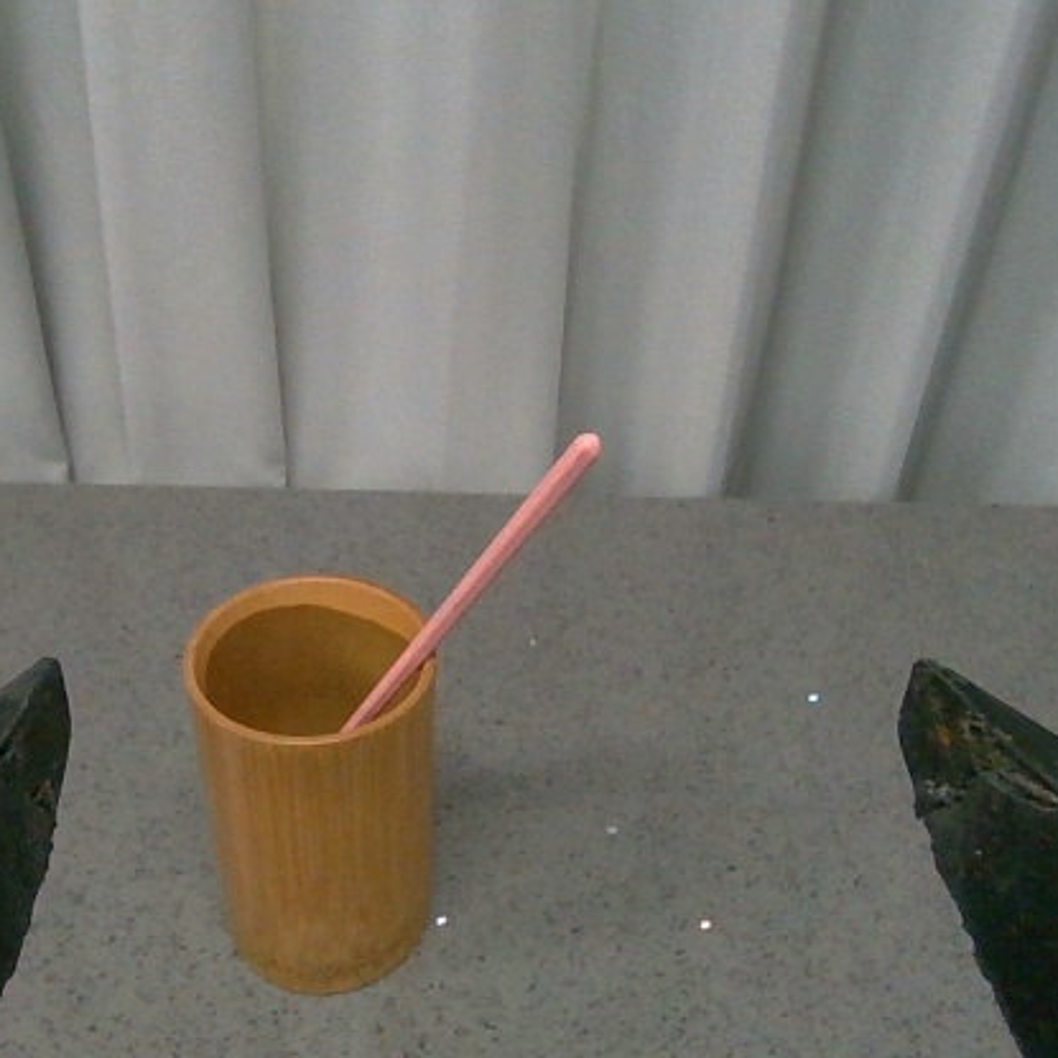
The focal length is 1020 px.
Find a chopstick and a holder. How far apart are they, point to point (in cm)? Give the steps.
Chopstick: pixel (480, 579), depth ≈ 30.0 cm
Holder: pixel (309, 786), depth ≈ 30.0 cm
Offset across the image ≈ 7.9 cm
Depth offset = 30.0 - 30.0 = 0.0 cm
Total distance = sqrt(offset across the image^2 + depth offset^2) = sqrt(7.9^2 + 0.0^2) = 7.9 cm
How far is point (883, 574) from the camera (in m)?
0.56
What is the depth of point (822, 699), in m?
0.48
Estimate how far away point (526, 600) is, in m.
0.54
